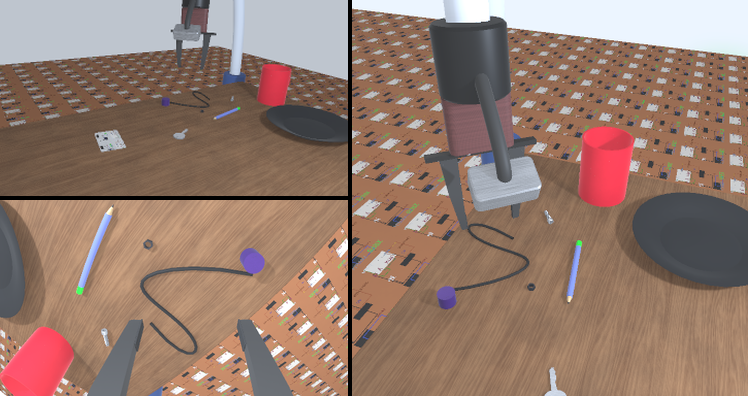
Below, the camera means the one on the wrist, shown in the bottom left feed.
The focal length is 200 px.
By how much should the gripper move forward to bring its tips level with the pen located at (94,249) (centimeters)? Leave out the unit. 11.4
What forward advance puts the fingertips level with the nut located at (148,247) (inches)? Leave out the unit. 4.6
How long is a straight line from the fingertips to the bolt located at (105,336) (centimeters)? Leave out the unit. 20.2
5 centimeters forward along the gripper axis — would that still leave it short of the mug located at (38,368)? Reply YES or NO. NO
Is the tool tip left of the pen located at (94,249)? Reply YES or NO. NO
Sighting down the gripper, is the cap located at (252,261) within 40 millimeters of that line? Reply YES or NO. NO
